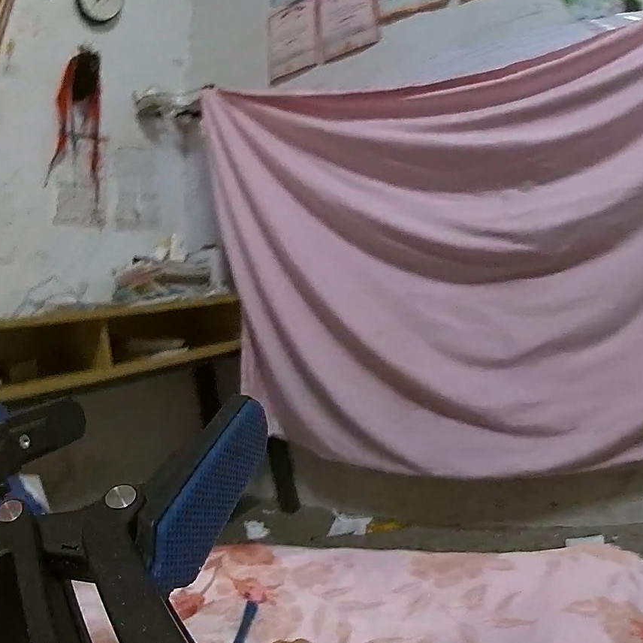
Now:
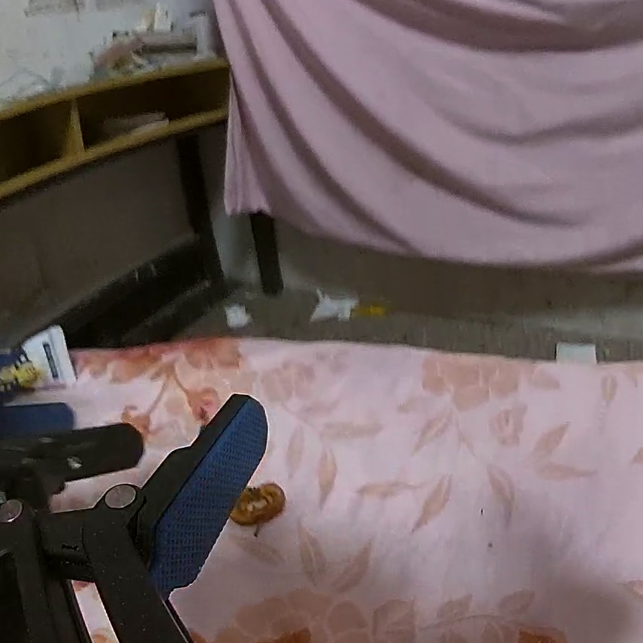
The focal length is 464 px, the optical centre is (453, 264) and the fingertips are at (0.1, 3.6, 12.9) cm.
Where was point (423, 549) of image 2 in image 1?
out of view
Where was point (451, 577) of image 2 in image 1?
out of view
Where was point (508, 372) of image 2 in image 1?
[476, 562]
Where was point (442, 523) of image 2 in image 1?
out of view
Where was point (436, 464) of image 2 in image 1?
[422, 624]
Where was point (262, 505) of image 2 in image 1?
out of view
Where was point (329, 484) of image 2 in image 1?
[345, 639]
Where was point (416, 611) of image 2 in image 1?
out of view
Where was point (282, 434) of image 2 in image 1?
[309, 610]
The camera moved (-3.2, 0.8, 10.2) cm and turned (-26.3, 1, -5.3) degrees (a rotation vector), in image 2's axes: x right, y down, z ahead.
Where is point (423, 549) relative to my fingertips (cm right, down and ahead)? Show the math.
Match in image 1: out of view, so can't triangulate
Depth by eye ~ 16.1 cm
Right of the camera ~ -1.2 cm
Down from the camera ~ 11.5 cm
From the fingertips = (right, down, depth) - fingertips = (-1.2, 11.5, 16.1) - (0.1, 3.6, 12.9) = (-1.3, 7.9, 3.2) cm
Is that point where the fingertips would close? no
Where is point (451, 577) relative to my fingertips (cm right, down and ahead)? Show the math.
Match in image 1: out of view, so can't triangulate
Depth by eye ~ 14.7 cm
Right of the camera ~ -0.1 cm
Down from the camera ~ 11.9 cm
From the fingertips = (right, down, depth) - fingertips = (-0.1, 11.9, 14.7) - (0.1, 3.6, 12.9) = (-0.2, 8.3, 1.8) cm
Is that point where the fingertips would close? no
